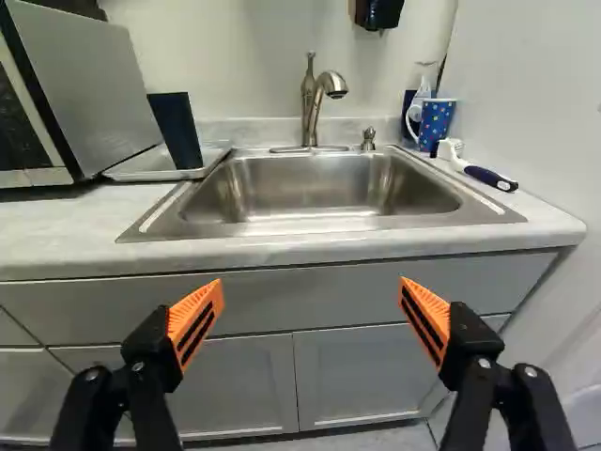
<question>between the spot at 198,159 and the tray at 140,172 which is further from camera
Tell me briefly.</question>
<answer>That would be the spot at 198,159.</answer>
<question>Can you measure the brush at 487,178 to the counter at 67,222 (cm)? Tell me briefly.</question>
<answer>About 79.5 cm, straight-line.</answer>
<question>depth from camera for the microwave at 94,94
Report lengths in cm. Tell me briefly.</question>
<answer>It's roughly 45.4 cm from the lens.</answer>
